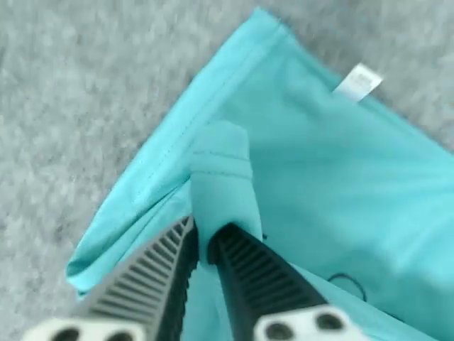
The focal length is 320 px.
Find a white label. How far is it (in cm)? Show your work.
Location: (357, 79)
Edge pixels: (347, 74), (369, 93)
Apparent span = √((369 − 347)² + (93 − 74)²) = 29 px
Actual span ≈ 1.4 cm
Distance = focal length × actual span / apparent span = 320 × 1.4 / 29 = 15.4 cm
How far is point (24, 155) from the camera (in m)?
0.143
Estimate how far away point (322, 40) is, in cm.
14.7
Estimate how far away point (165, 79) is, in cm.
14.1
